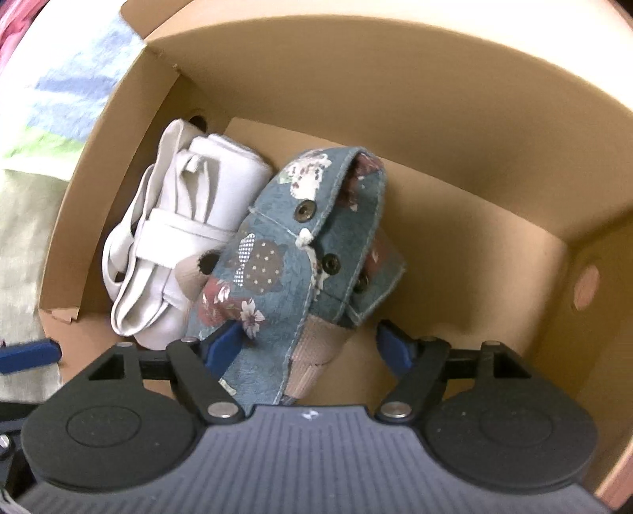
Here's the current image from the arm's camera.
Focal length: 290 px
**If I'm looking through this camera, how far away is the spot at pixel [81, 185]?**
roughly 16.1 cm

**Depth to the spot at pixel [511, 185], please.**
roughly 12.9 cm

**Work out how far the spot at pixel [156, 315] is from the camera's viewpoint.**
roughly 18.9 cm

**What is the distance between the camera and the spot at pixel [466, 173]?**
roughly 14.8 cm

**At what distance from the camera does the spot at pixel [267, 368] appear?**
roughly 12.6 cm

**Less than 30 cm from the camera: is that where the spot at pixel [550, 276] is?**
yes

